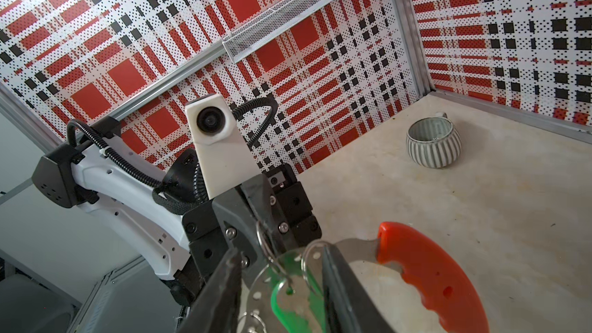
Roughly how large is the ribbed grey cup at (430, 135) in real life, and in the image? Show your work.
True span ≈ 10.7 cm
Edges: (424, 118), (442, 166)
Apparent span = √((442 − 424)² + (166 − 118)²) = 51 px
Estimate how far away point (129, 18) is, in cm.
57.8
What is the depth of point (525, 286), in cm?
30.6
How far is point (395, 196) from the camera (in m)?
0.508
